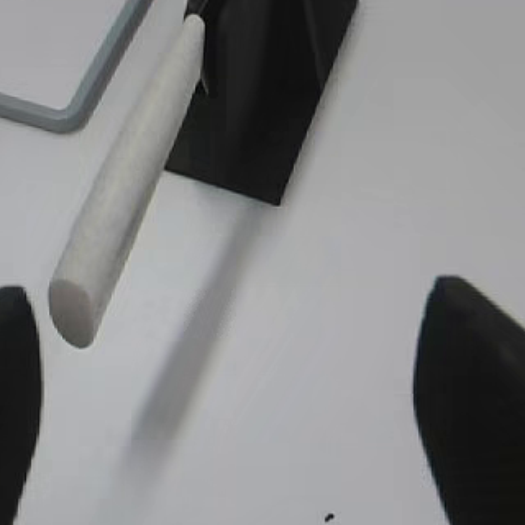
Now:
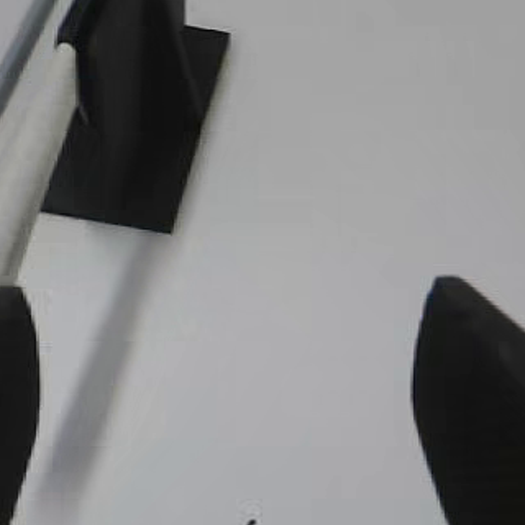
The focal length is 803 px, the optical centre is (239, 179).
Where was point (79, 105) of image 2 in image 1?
[202, 79]
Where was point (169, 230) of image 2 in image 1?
[278, 201]
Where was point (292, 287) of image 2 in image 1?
[397, 278]
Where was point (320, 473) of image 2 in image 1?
[405, 475]
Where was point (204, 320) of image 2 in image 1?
[303, 301]
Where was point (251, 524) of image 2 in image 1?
[329, 518]
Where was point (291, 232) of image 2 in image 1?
[402, 218]
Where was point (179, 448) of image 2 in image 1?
[266, 428]
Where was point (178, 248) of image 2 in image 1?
[283, 220]
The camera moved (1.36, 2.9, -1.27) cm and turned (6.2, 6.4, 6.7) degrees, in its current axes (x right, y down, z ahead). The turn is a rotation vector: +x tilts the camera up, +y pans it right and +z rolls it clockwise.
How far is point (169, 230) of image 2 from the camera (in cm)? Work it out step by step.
In image 1: (278, 201)
Lens distortion: small
Corrected for the turn = (278, 201) rotated by (-6.2, -6.4, -6.7) degrees = (196, 289)
Disparity in y = 289 - 230 = 59 px
Pixels from centre = 289 - 179 = 110 px
Depth = (focal length * move down - pixels from centre * move ahead) / disparity = (803 * 2.9 - 110 * (-1.27)) / 59 = (2328.7 - (-139.7)) / 59 = 2468.4 / 59 = 41.8 cm
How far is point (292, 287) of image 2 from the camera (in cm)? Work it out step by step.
In image 1: (397, 278)
Lens distortion: small
Corrected for the turn = (397, 278) rotated by (-6.2, -6.4, -6.7) degrees = (323, 351)
Disparity in y = 351 - 287 = 64 px
Pixels from centre = 351 - 179 = 172 px
Depth = (focal length * move down - pixels from centre * move ahead) / disparity = (803 * 2.9 - 172 * (-1.27)) / 64 = (2328.7 - (-218.44)) / 64 = 2547.14 / 64 = 39.8 cm
